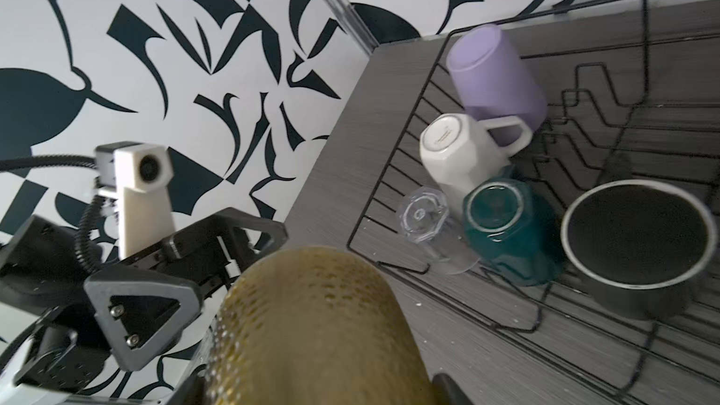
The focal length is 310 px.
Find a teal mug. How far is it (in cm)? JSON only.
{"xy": [510, 216], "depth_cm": 26.8}
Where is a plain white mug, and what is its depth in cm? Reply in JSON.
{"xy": [463, 157], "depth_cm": 33.8}
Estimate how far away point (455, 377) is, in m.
0.378
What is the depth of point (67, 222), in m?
0.572
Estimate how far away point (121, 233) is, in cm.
23.9
